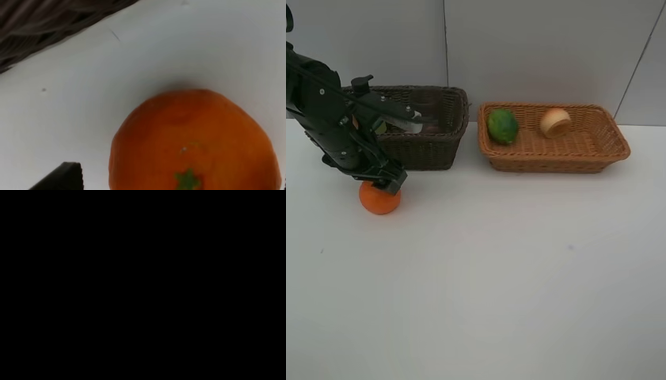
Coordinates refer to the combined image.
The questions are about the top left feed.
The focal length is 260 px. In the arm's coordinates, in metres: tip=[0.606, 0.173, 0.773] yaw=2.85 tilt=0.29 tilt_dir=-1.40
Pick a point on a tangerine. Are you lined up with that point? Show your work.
Tangerine: at (193, 157)
Spot straight below the gripper: (183, 168)
Offset right in the picture: about 0.004 m
Offset up in the picture: about 0.005 m
Picture right, in the arm's axes = (cos(yaw), sin(yaw)) = (cos(2.85), sin(2.85)) = (-0.958, 0.287)
Picture up, in the arm's axes = (-sin(yaw), cos(yaw)) = (-0.287, -0.958)
Move = offset right * picture right + offset up * picture up = 0.004 * (-0.958, 0.287) + 0.005 * (-0.287, -0.958) = (-0.005, -0.004) m
Goal = tip + move = (0.606, 0.173) + (-0.005, -0.004) = (0.601, 0.169) m
Length of the move = sqrt((-0.005)^2 + (-0.004)^2) = 0.006 m
Lined up (within 0.02 m)? 0.006 < 0.02, so yes
